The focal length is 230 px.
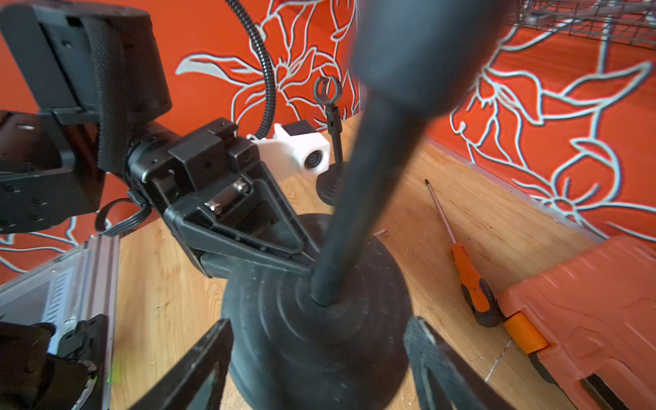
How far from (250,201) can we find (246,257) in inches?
1.43

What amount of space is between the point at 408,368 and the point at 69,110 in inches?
9.88

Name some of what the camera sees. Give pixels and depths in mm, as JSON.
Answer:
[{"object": "orange tool case", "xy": [585, 312], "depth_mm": 251}, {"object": "orange-handled screwdriver", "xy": [469, 280], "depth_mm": 318}]

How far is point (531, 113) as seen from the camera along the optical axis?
376 mm

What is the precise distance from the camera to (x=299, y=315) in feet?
0.396

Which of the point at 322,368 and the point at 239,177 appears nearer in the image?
the point at 322,368

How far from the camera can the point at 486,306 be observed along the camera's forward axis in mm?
291

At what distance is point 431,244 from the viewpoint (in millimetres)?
389

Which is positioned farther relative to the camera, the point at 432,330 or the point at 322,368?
the point at 322,368

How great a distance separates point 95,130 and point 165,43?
0.357 metres

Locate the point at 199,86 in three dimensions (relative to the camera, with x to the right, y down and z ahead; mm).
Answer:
(-256, -221, 482)

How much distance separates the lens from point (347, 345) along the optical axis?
11.5cm

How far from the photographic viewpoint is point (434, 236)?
39.6 cm

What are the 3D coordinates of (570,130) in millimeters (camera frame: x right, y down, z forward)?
(375, -97, 344)

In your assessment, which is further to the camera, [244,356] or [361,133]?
[244,356]

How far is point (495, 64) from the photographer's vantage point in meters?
0.391

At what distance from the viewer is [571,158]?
0.357 meters

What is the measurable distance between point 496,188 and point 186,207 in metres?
0.512
